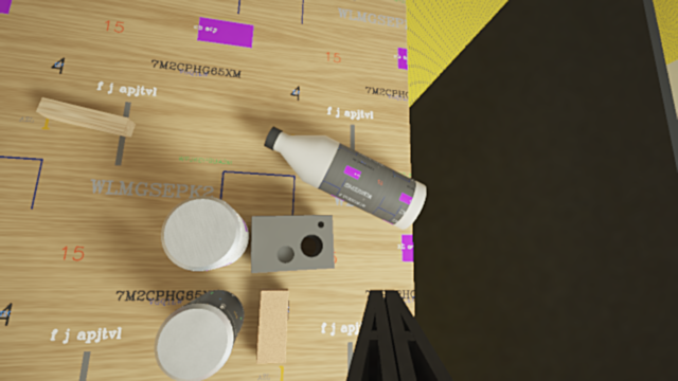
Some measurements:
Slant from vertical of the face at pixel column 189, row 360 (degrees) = 90°
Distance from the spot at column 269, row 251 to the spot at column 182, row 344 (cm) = 12.1 cm
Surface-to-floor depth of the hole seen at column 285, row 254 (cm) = 0.6 cm
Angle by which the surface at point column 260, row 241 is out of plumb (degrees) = 90°
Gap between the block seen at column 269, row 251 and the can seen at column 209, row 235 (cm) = 0.8 cm
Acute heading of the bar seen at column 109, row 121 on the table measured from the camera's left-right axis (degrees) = 11°
